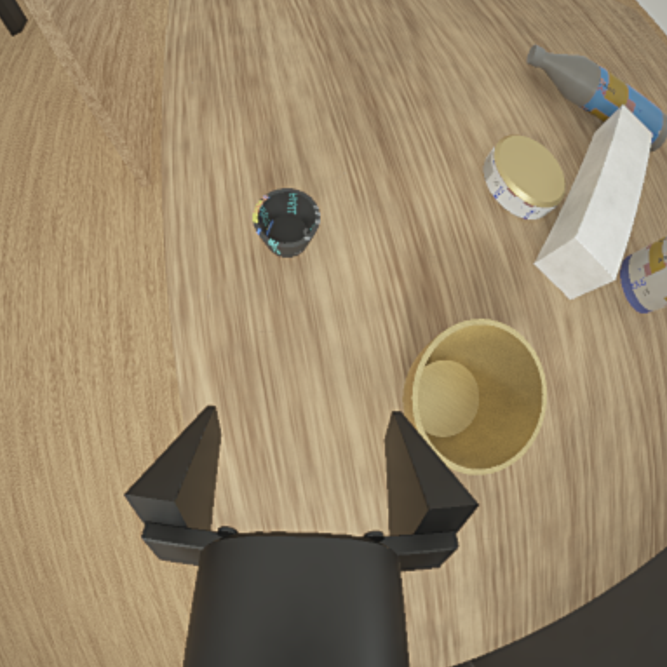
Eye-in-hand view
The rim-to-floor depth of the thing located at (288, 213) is 3.0 cm.
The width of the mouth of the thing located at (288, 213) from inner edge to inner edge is 4.4 cm.
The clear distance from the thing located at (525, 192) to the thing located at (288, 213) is 17.7 cm.
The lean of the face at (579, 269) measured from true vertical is 0°.
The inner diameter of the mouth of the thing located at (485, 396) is 9.3 cm.
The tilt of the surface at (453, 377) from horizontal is 0°.
